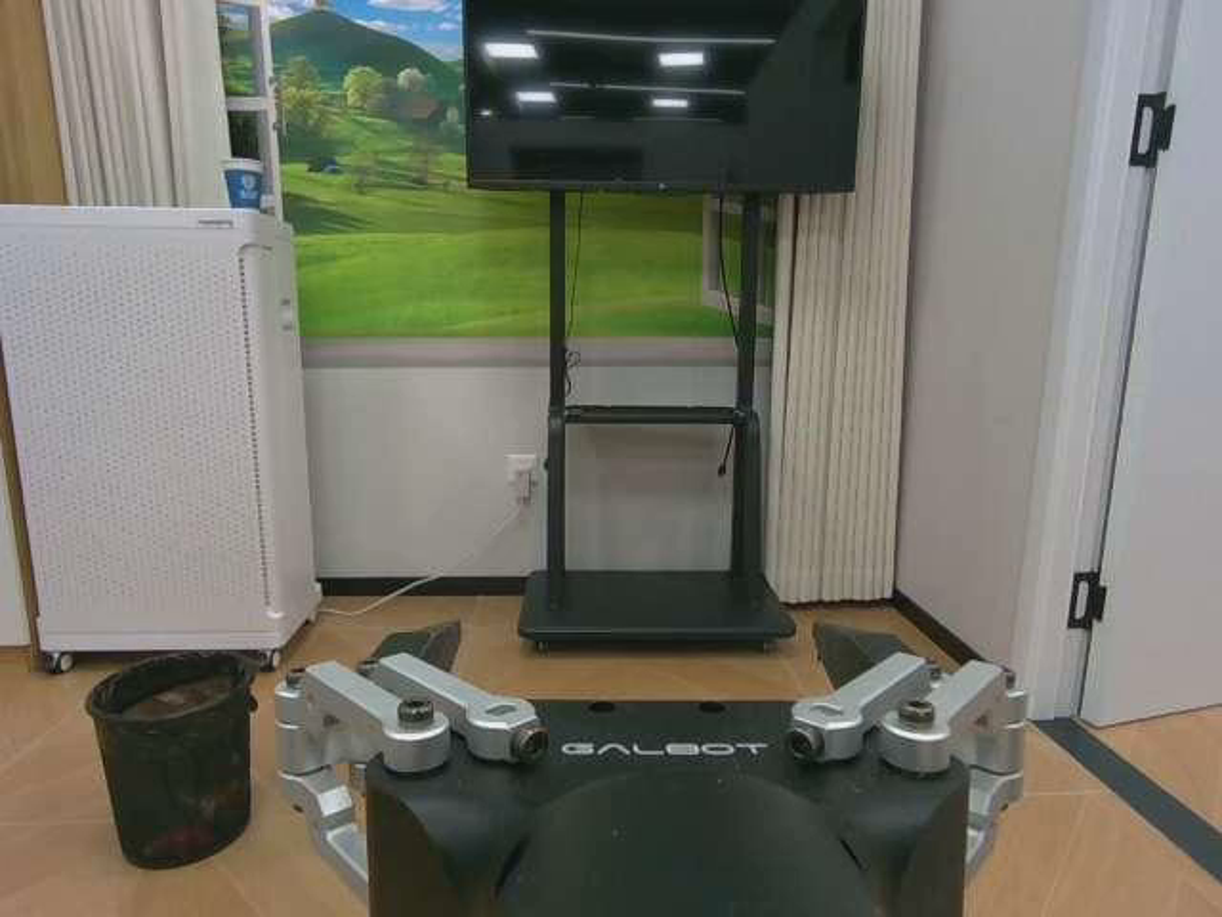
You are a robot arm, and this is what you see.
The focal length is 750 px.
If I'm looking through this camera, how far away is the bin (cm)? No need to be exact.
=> 109cm.
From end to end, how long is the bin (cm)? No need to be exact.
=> 32cm.
